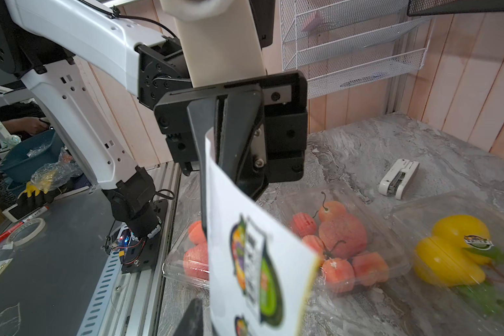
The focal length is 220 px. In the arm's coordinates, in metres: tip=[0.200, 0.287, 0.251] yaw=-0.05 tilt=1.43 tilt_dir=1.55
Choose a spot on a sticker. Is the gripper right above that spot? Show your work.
Sticker: pixel (478, 242)
Going straight down, the gripper lands at: (233, 310)
Error right in the image: about 0.267 m
Error up in the image: about 0.133 m
Image right, in the arm's axes = (cos(yaw), sin(yaw)) = (cos(-0.05), sin(-0.05)) = (0.999, -0.050)
Image up, in the arm's axes = (-sin(yaw), cos(yaw)) = (0.050, 0.999)
Move = error right * image right + error up * image up = 0.267 * (0.999, -0.050) + 0.133 * (0.050, 0.999) = (0.273, 0.120) m
Goal = tip + move = (0.200, 0.287) + (0.273, 0.120) = (0.473, 0.407) m
Distance to move = sqrt(0.273^2 + 0.120^2) = 0.298 m
Lined up (within 0.02 m)? 0.298 >= 0.02, so no
